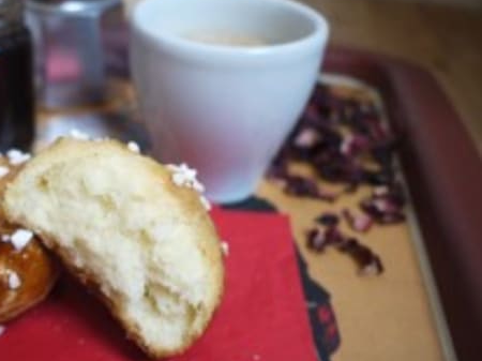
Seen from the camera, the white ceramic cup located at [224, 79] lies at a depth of 42.9 centimetres.
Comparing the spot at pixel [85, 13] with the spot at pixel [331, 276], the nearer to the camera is the spot at pixel [331, 276].
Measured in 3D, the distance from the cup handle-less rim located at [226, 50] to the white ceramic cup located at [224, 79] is 1.3 centimetres.
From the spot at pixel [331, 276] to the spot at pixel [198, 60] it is 10.7 centimetres.
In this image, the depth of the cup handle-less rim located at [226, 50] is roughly 42.4 centimetres.
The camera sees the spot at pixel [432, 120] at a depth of 51.1 centimetres.
